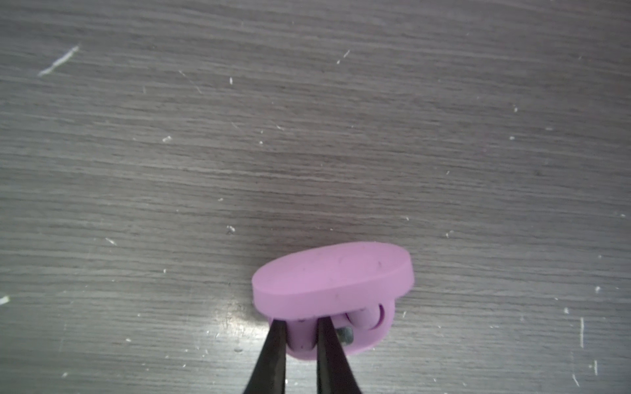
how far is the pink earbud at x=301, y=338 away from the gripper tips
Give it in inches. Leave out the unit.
0.5

